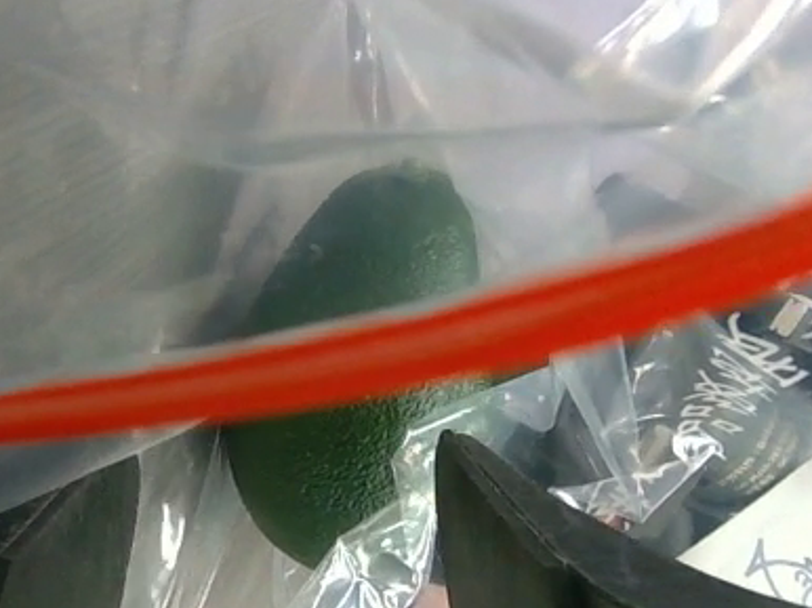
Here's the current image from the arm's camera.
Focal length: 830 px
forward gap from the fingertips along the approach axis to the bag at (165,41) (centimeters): 5
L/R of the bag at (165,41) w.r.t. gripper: left
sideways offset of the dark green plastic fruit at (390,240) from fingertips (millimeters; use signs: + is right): 21
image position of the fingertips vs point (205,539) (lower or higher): higher
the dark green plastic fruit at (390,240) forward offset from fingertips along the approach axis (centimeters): 4
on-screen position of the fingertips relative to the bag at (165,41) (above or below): below
